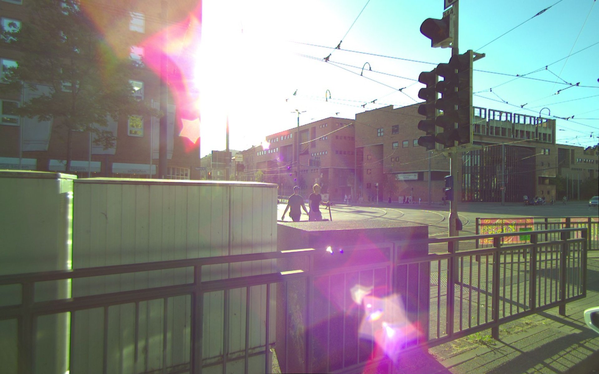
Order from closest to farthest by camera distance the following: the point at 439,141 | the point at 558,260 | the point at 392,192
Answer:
the point at 439,141 < the point at 558,260 < the point at 392,192

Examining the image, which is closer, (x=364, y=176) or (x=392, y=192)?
(x=392, y=192)

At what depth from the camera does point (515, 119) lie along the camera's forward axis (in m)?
72.0

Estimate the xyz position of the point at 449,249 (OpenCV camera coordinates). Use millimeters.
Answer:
(4102, 1627, 8562)

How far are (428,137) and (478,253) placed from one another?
398 centimetres

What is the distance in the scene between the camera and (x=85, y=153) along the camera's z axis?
2354 centimetres

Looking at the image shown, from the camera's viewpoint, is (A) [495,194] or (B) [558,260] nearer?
(B) [558,260]

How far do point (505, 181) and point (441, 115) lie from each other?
73825mm

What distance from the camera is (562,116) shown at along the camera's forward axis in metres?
15.6

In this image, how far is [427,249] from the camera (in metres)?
8.58

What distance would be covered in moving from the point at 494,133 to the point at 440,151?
251 ft

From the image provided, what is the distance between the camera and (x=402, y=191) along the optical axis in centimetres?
6682

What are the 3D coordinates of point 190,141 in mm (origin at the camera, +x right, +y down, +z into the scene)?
(-9886, -4038, 27308)

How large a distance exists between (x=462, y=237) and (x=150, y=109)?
13.5 metres

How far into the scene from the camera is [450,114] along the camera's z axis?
4730mm

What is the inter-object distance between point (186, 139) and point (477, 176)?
199ft

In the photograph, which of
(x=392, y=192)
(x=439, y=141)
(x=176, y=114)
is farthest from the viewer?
(x=392, y=192)

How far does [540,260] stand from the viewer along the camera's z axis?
694cm

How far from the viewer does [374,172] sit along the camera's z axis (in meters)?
73.5

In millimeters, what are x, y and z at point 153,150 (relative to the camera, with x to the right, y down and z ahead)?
(-10496, -2652, 21666)

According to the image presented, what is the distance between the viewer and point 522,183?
68.4 metres

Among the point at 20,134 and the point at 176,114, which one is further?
the point at 176,114

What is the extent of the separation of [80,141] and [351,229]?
73.1 feet
